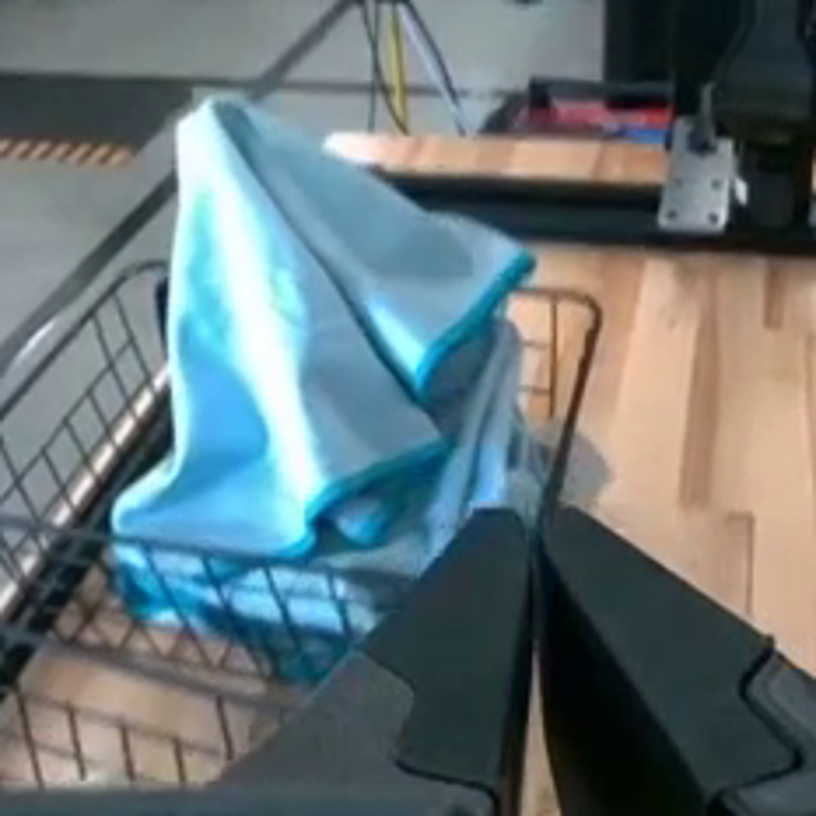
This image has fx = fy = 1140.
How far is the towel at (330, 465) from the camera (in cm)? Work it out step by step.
Physical span ≈ 22.0 cm
Edges: (301, 643), (379, 180)
Span in the image = √((379 - 301)² + (643 - 180)²) = 470 px
Depth = focal length · physical span / span in the image = 1140 · 22.0 / 470 = 53.4 cm
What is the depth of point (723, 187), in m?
0.903
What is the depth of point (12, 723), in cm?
55.8
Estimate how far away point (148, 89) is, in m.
3.612
